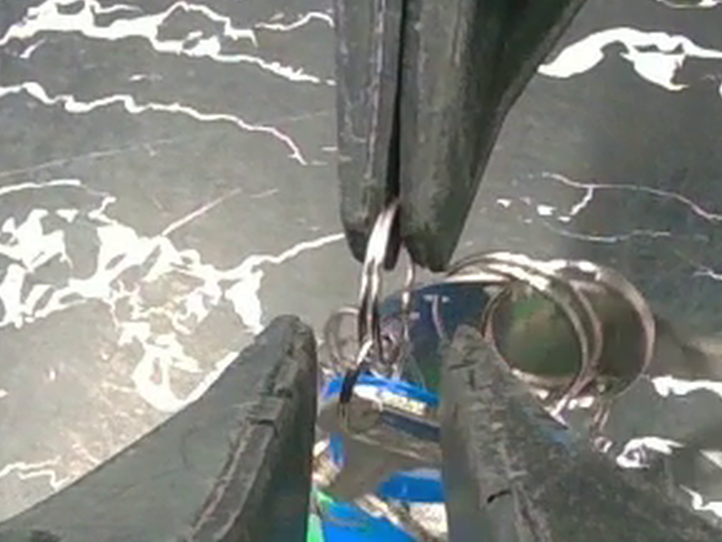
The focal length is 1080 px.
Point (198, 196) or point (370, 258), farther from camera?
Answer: It's point (198, 196).
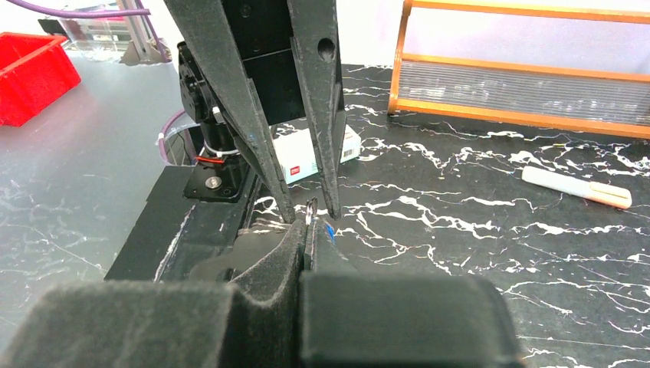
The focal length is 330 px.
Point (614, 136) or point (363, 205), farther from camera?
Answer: It's point (614, 136).
